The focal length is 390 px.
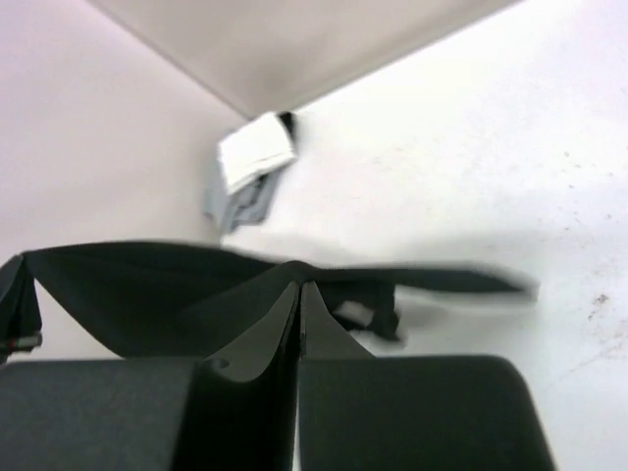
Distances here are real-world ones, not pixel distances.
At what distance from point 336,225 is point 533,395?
36.6 centimetres

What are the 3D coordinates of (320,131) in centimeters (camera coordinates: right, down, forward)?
(0.9, -21.4, 77.1)

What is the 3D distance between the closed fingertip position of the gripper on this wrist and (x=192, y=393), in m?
0.12

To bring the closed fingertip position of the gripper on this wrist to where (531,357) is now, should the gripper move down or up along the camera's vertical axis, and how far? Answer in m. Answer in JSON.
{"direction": "down", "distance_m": 0.091}

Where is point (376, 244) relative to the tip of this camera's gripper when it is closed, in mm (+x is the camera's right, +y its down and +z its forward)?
(90, -11, 396)

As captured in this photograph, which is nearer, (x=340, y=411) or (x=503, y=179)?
(x=340, y=411)

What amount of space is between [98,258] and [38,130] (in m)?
0.55

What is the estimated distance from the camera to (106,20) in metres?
0.82

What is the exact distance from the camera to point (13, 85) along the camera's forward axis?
694 mm

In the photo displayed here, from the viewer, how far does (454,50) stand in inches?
23.18

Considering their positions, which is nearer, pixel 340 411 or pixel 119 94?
pixel 340 411

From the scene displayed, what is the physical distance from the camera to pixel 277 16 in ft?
2.30

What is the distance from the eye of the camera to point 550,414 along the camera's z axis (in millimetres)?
328

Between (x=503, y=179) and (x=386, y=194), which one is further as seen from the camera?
(x=386, y=194)

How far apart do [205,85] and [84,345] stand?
65.5 centimetres

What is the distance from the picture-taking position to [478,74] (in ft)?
1.76

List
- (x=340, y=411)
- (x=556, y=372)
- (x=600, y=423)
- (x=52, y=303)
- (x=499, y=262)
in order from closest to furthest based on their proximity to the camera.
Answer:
(x=340, y=411) < (x=600, y=423) < (x=556, y=372) < (x=499, y=262) < (x=52, y=303)

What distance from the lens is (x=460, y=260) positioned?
1.458ft

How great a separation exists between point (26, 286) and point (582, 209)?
55.5cm

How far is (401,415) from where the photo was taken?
0.100ft

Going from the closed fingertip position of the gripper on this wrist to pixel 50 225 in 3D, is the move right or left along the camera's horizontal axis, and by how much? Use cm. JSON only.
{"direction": "left", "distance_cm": 49.4}

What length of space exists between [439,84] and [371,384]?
63.3 centimetres

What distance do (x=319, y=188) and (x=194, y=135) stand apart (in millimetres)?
426

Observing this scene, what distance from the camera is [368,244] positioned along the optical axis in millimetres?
556

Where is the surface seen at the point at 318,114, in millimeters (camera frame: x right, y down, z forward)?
(6, -260, 806)

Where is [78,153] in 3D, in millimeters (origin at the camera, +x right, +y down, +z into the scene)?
(-472, -170, 762)

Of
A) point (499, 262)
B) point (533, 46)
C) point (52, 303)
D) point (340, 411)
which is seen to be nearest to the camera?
point (340, 411)
